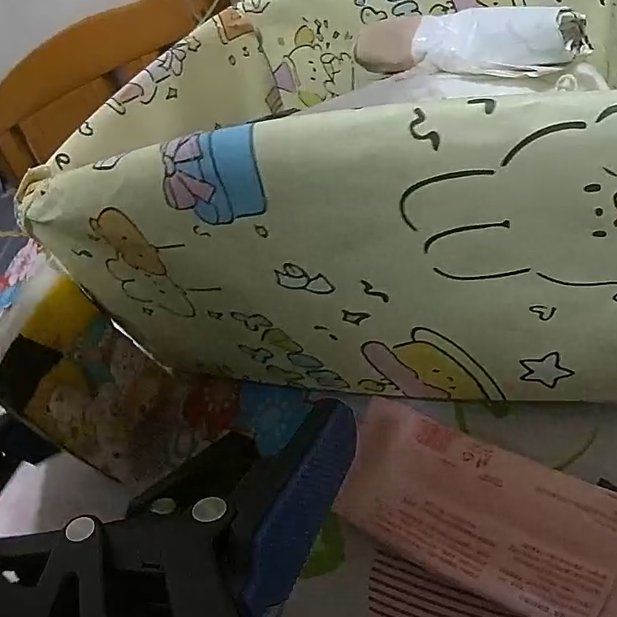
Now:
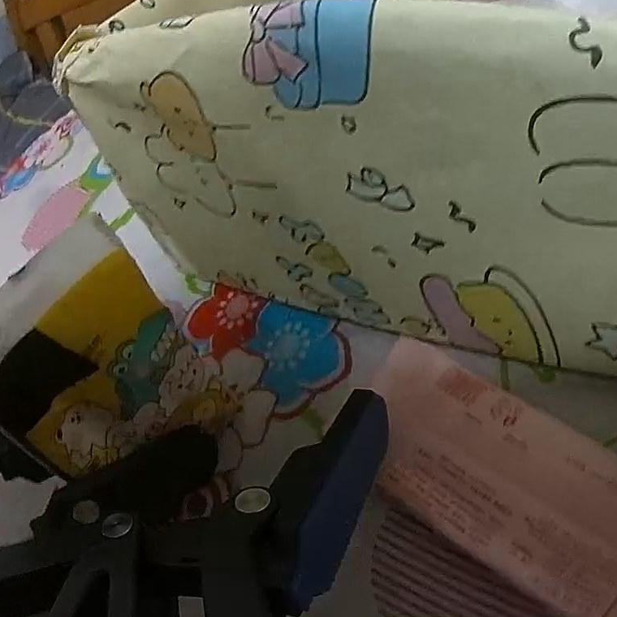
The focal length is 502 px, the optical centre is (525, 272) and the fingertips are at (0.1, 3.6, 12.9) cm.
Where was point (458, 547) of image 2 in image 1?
[446, 579]
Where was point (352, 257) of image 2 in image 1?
[300, 337]
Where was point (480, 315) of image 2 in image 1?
[421, 369]
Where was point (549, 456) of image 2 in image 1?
[520, 488]
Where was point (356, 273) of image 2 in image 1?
[308, 349]
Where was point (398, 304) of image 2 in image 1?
[351, 370]
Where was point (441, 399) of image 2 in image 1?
[417, 451]
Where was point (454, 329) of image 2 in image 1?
[404, 383]
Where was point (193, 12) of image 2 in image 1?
[120, 148]
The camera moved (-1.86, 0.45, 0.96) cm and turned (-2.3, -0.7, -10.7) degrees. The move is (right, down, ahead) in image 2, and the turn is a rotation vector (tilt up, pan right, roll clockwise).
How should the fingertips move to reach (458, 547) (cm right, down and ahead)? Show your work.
Match in image 1: (446, 579)
Lens distortion: too large to triangulate
Depth by eye ≈ 10.5 cm
Right of the camera ≈ -1.6 cm
Down from the camera ≈ 6.5 cm
From the fingertips = (right, down, depth) − fingertips = (-1.6, 6.5, 10.5) − (0.1, 3.6, 12.9) = (-1.7, 2.9, -2.4) cm
Between the fingers? no
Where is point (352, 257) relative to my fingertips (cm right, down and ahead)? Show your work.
Match in image 1: (300, 337)
Lens distortion: too large to triangulate
Depth by eye ≈ 11.3 cm
Right of the camera ≈ -4.1 cm
Down from the camera ≈ -0.4 cm
From the fingertips = (right, down, depth) − fingertips = (-4.1, -0.4, 11.3) − (0.1, 3.6, 12.9) = (-4.2, -4.0, -1.6) cm
Between the fingers? no
